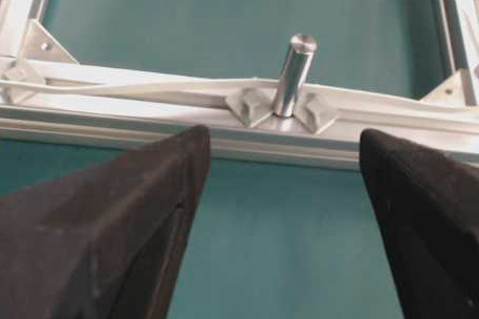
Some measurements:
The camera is 301 mm above the tabletop.
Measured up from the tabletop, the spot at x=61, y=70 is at 28 mm.
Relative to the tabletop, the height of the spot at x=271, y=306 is 0 mm.
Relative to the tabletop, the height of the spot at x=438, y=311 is 212 mm.
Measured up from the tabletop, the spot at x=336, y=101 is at 28 mm.
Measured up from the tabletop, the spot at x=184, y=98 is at 23 mm.
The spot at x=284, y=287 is 0 mm above the tabletop.
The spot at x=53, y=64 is 28 mm above the tabletop.
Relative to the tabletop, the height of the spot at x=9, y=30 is 22 mm.
